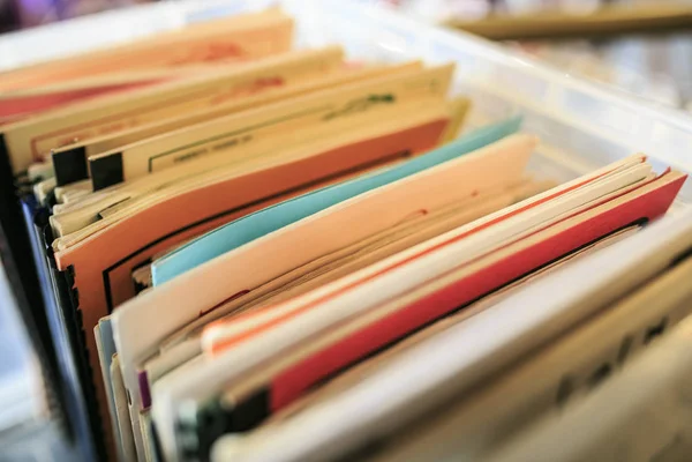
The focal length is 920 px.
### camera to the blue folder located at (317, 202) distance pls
Approx. 42.4 centimeters.

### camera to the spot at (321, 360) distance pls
Approx. 34.7 centimeters.

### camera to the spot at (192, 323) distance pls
Approx. 38.7 centimeters.

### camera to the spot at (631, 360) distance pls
Approx. 38.1 centimeters.

